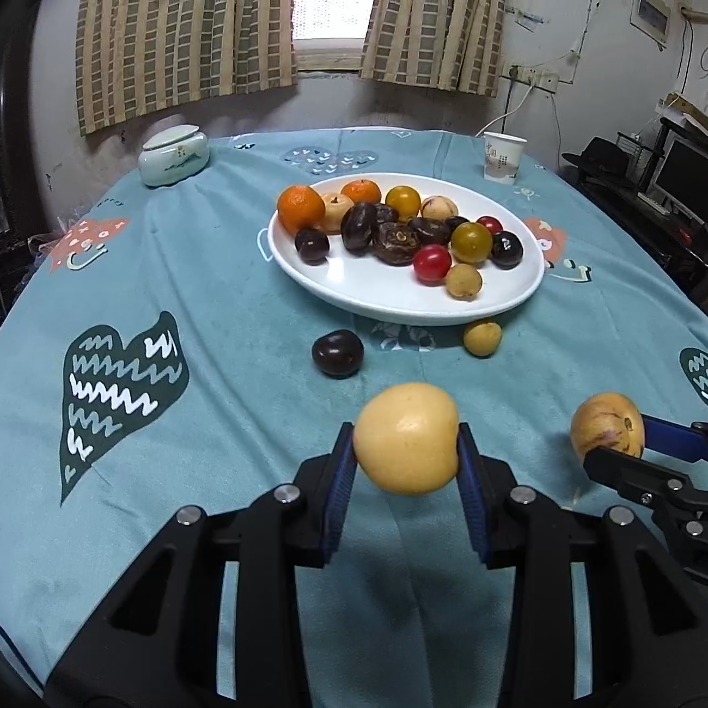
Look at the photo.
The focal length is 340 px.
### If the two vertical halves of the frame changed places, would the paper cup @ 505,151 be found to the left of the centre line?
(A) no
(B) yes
(B) yes

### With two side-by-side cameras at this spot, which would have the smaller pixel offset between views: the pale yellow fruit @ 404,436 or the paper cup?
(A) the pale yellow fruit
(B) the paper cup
(B) the paper cup

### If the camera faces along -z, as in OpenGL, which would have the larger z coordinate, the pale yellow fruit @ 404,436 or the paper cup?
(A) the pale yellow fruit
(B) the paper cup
(A) the pale yellow fruit

